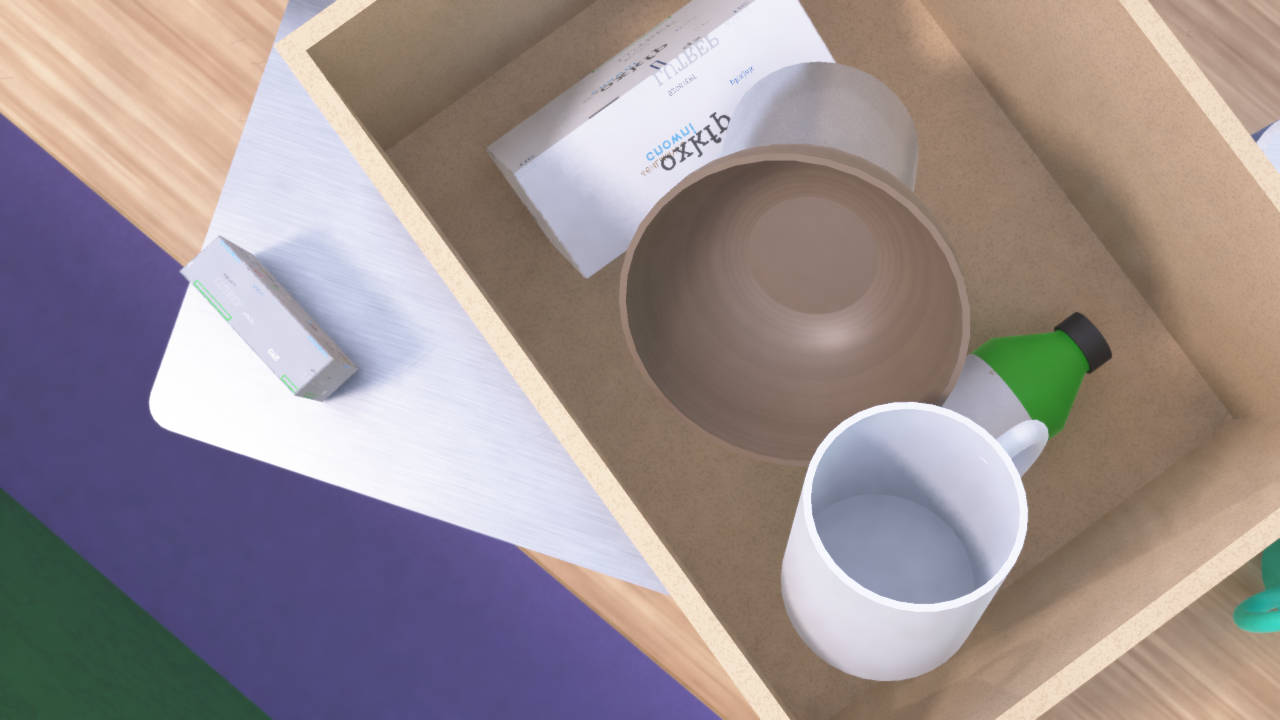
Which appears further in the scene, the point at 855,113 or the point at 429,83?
the point at 429,83

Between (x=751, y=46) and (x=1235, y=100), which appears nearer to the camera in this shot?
(x=751, y=46)

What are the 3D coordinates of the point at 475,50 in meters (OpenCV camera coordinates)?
(-0.082, -0.155, 0.849)

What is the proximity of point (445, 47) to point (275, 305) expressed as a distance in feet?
0.495

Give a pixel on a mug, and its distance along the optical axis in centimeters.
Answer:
(905, 536), 74.8 centimeters

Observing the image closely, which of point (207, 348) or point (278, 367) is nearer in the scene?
point (278, 367)

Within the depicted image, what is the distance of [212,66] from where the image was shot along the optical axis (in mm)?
917

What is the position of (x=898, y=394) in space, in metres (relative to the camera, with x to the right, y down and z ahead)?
(0.112, 0.015, 0.736)

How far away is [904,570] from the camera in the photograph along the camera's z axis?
74.1 cm

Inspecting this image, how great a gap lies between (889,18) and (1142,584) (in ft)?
1.154

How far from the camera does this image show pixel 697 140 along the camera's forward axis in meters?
0.815

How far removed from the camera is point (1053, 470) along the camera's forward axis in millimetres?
897

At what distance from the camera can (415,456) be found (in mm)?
900

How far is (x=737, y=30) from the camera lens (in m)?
0.806

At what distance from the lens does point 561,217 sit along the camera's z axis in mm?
810

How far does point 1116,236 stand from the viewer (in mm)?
879

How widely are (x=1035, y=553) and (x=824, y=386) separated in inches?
8.09

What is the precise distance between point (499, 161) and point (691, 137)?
0.322 feet
